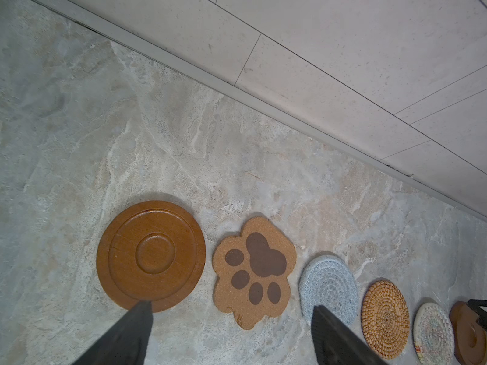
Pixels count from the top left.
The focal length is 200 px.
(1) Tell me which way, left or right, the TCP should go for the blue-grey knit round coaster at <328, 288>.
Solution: Right.
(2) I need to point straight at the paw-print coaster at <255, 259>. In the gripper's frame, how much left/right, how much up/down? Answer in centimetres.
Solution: Right: 2.7 centimetres; down: 10.6 centimetres.
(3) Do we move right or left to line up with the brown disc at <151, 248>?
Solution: Left.
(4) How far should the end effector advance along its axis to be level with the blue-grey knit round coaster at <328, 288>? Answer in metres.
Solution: Approx. 0.144 metres.
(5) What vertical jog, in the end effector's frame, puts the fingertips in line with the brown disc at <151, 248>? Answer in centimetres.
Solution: Down: 6.6 centimetres.
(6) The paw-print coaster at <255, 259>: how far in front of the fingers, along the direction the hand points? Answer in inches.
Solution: Approx. 5.4 inches.
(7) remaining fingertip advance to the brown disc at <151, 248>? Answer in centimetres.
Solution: Approx. 11.0 centimetres.
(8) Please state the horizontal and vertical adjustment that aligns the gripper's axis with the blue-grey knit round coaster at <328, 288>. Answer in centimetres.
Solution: Right: 13.7 centimetres; down: 16.6 centimetres.
